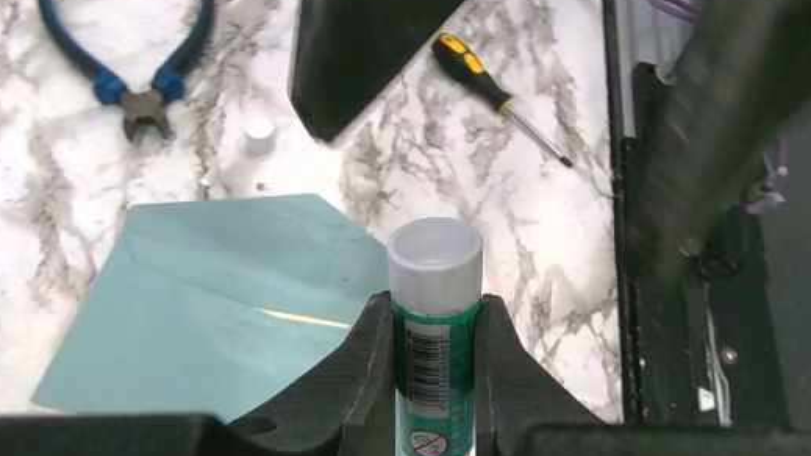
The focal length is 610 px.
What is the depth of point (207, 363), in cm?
36.9
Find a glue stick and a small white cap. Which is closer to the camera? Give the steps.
Glue stick: pixel (435, 253), depth ~ 12.4 cm
Small white cap: pixel (261, 131), depth ~ 43.1 cm
Comparison: 12.4 < 43.1
Closer: glue stick
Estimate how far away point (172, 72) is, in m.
0.430
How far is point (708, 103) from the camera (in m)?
0.075
